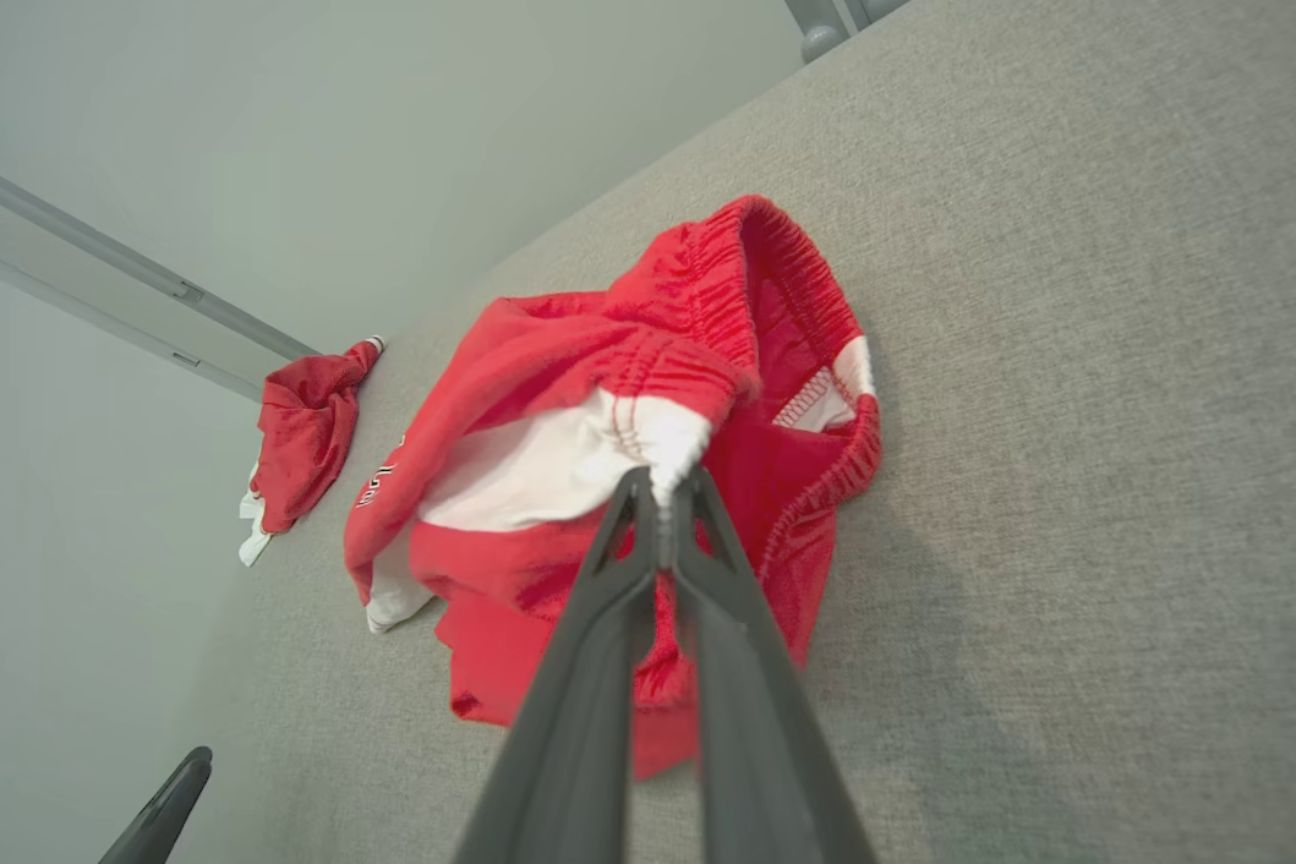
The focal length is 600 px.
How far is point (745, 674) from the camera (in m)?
0.065
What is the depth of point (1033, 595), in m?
0.148
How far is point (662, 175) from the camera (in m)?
0.379
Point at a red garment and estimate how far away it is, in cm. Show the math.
Position in the image: (309, 389)
Edges: (268, 531), (326, 355)
Size in the image = sqrt((326 - 268)^2 + (531 - 355)^2) = 185 px
Actual size: about 15.7 cm
Distance = focal length * actual size / size in the image = 600 * 15.7 / 185 = 50.9 cm
